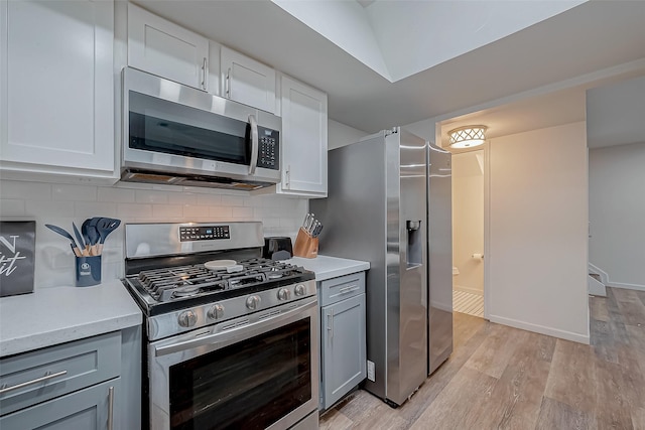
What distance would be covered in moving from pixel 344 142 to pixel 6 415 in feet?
9.11

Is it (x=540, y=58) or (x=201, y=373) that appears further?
(x=540, y=58)

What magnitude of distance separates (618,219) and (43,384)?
23.9ft

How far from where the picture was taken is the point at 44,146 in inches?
42.1

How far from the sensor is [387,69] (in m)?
1.99

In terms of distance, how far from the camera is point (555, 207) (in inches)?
113

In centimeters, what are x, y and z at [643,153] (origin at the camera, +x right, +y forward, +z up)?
(538, 464, 103)

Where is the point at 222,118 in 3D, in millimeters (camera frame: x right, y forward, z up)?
(-547, 1508, 527)

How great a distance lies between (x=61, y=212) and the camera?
134 cm

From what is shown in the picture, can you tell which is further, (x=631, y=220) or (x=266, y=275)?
(x=631, y=220)

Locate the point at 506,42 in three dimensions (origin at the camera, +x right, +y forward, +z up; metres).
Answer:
(1.03, 1.55, 0.97)

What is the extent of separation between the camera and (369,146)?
195 centimetres

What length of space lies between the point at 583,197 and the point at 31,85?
4041 millimetres

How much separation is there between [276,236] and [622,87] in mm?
3113

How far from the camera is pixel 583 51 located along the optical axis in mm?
1630

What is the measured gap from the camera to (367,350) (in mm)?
1933

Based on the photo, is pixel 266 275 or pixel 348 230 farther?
pixel 348 230

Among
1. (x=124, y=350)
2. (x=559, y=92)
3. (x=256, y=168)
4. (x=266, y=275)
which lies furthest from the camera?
(x=559, y=92)

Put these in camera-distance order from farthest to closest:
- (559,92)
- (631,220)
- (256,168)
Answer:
1. (631,220)
2. (559,92)
3. (256,168)

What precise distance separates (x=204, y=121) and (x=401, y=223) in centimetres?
132

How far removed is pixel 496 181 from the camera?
3246mm

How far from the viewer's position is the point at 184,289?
111 cm

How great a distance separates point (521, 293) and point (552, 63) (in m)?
2.38
